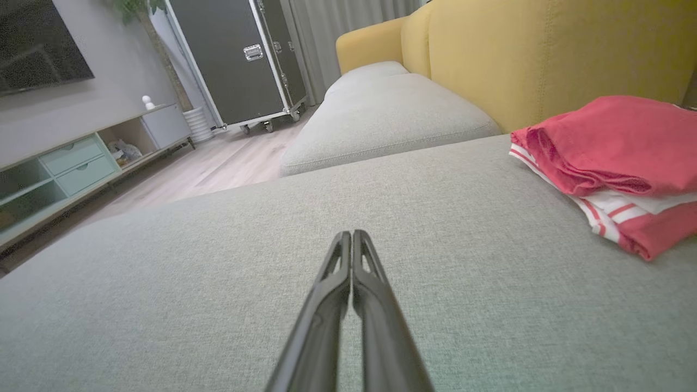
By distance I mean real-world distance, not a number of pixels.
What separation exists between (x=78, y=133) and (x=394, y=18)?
3.185 m

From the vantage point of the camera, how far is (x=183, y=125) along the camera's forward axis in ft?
8.826

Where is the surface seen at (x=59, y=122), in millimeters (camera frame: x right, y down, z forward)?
(-2146, -700, 1880)

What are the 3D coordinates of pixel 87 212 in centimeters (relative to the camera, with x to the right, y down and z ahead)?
(-187.0, -3.6, 185.5)

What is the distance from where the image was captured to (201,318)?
221 millimetres

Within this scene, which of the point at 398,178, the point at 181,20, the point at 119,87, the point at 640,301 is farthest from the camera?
the point at 119,87

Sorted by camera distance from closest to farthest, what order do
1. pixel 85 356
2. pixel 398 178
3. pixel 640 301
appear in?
1. pixel 640 301
2. pixel 85 356
3. pixel 398 178

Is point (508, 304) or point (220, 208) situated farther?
point (220, 208)

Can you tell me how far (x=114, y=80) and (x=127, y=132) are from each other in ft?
1.761

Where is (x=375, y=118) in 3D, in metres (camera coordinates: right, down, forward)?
(0.069, -0.256, 0.698)

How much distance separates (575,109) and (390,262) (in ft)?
1.748

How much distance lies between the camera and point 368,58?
2.442m

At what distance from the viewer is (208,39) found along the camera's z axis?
2219 millimetres

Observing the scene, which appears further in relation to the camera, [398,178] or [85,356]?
[398,178]

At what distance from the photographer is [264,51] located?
2255 mm

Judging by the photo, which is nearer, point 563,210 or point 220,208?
point 563,210

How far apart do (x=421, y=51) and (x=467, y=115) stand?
3.767ft

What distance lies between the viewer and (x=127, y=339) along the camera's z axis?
0.730 ft

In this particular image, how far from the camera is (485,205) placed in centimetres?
25.8

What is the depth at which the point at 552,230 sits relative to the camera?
21.5 centimetres

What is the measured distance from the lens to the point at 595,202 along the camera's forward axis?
0.690 feet

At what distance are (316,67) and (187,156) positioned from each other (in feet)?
6.008

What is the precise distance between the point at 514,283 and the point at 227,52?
2795 millimetres
